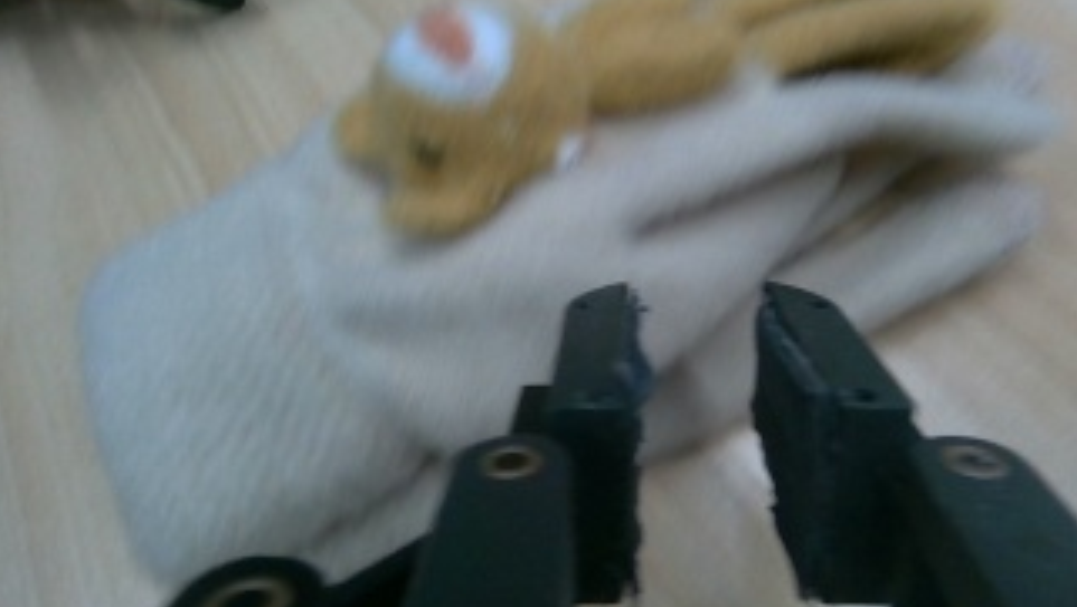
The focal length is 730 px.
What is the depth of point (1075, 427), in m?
0.135
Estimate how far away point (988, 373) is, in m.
0.142
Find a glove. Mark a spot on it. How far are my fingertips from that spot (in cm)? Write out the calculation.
Where the fingertips would meet: pixel (690, 347), depth ≈ 11.2 cm
Glove: pixel (317, 347), depth ≈ 12.6 cm
Ahead = object depth - fingertip depth = 12.6 - 11.2 = 1.4 cm
Right of the fingertips ≈ -6.3 cm
Down from the fingertips ≈ 0.1 cm
Total distance = √(ahead² + right² + down²) = √(1.4² + (-6.3)² + 0.1²) = 6.5 cm
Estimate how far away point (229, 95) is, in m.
0.221
